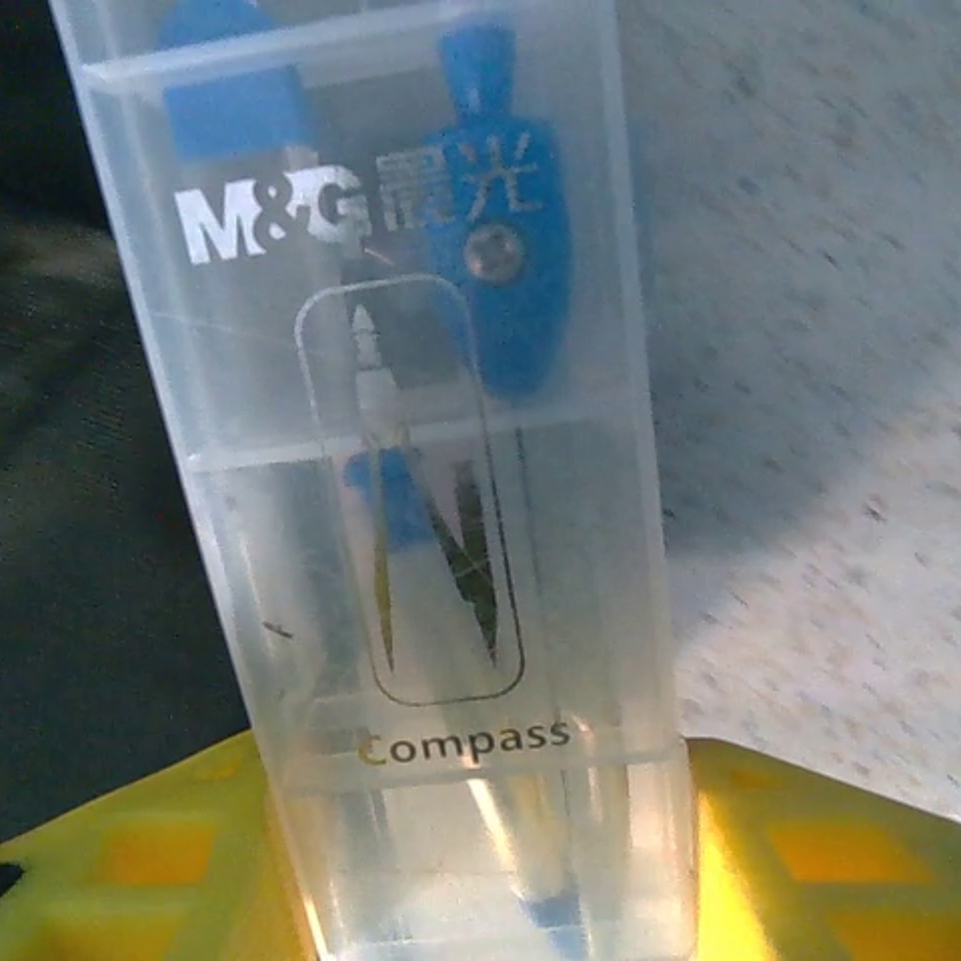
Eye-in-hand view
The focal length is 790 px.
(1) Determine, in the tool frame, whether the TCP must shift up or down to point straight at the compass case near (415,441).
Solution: Up
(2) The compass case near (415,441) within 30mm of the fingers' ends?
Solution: No
